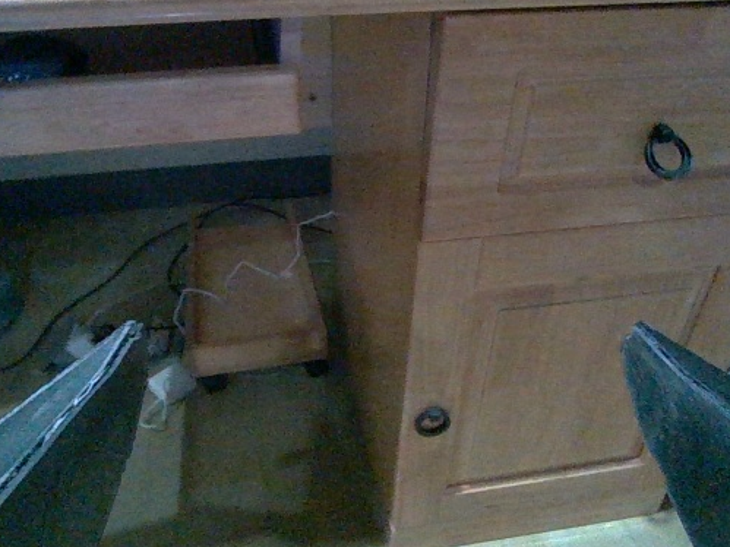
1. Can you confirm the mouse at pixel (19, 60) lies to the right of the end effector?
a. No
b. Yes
a
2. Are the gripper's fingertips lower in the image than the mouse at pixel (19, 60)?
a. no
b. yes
b
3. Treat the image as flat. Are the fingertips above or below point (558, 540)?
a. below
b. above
b
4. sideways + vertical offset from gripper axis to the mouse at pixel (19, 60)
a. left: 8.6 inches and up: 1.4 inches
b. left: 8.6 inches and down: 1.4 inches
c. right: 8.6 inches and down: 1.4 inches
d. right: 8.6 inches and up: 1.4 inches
b
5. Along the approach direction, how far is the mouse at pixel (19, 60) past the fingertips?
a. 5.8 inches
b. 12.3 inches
b
